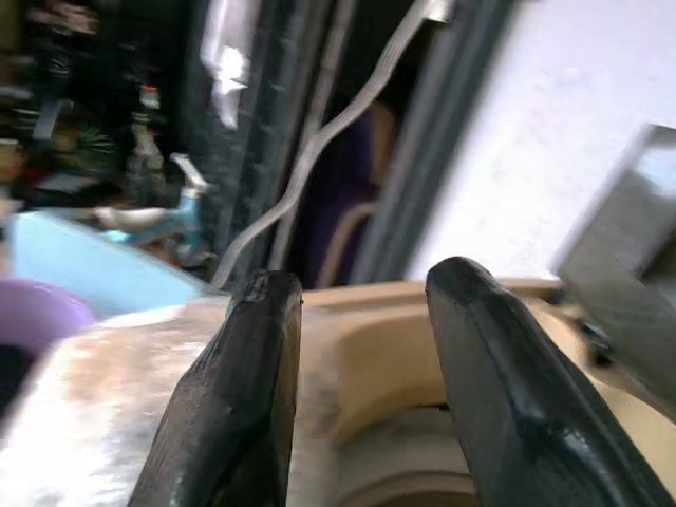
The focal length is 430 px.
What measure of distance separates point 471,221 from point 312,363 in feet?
1.772

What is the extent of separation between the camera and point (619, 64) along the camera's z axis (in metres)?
0.494

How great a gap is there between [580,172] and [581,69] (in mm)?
132

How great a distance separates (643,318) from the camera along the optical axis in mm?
294

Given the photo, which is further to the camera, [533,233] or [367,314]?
[533,233]

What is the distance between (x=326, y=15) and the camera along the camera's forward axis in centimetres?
117.9

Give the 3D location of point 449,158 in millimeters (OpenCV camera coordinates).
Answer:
(186, -149, 715)

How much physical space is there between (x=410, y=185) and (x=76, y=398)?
646mm

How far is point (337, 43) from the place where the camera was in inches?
47.31

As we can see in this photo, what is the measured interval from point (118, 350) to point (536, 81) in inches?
23.96

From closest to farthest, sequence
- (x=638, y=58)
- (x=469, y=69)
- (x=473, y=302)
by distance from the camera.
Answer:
1. (x=473, y=302)
2. (x=638, y=58)
3. (x=469, y=69)

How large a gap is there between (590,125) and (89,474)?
0.587 metres

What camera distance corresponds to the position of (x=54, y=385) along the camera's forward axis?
0.639ft

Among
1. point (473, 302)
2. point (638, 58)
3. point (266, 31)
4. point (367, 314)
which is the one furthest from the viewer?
point (266, 31)

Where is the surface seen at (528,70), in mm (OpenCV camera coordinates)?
(269, -251, 602)

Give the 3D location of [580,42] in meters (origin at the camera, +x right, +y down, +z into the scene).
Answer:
(0.307, -0.260, 0.539)

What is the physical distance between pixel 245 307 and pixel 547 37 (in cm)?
66.1

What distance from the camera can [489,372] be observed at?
0.215ft

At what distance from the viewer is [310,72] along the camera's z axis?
1238 mm

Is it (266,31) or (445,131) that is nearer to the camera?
(445,131)

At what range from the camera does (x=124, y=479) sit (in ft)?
0.480

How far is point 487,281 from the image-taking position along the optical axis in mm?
84
